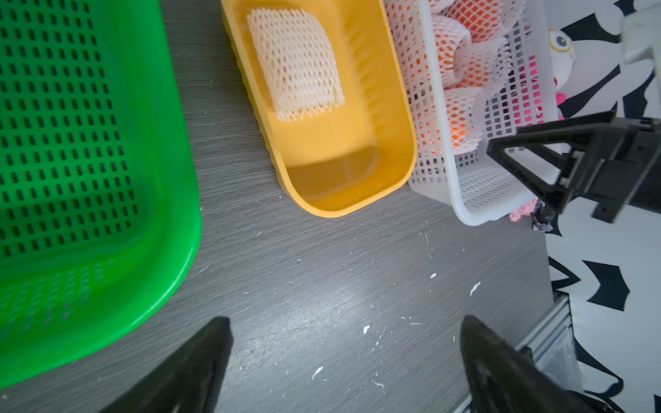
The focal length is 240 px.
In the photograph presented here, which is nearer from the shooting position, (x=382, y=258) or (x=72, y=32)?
(x=72, y=32)

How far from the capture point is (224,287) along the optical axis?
0.785ft

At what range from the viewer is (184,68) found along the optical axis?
0.22 m

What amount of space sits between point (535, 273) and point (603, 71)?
1.340ft

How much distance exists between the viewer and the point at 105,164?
0.644 ft

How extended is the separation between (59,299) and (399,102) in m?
0.30

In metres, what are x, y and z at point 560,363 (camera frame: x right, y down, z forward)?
(0.552, 0.352, 0.560)

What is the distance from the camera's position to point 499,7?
0.30 meters

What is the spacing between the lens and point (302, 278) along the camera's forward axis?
275 millimetres

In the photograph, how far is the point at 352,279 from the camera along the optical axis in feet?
1.00

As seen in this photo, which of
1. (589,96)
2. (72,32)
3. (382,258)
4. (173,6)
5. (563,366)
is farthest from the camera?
(563,366)

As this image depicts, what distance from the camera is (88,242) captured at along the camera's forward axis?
19.4 centimetres

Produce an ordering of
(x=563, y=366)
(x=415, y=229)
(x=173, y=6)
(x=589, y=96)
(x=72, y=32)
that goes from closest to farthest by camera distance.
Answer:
(x=72, y=32)
(x=173, y=6)
(x=415, y=229)
(x=589, y=96)
(x=563, y=366)

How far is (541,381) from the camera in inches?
2.46

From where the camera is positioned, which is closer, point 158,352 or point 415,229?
point 158,352

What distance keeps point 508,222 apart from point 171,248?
55.9 cm

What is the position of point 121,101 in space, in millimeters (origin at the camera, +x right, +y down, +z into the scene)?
(-172, -82, 200)

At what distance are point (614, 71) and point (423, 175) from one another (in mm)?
502

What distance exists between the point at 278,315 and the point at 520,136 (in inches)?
11.31

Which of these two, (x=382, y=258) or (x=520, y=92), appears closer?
(x=382, y=258)

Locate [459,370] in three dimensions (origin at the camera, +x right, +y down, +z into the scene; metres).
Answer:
(0.218, 0.257, 0.401)

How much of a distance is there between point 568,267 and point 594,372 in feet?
0.82

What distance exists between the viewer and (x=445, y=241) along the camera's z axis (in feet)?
1.26
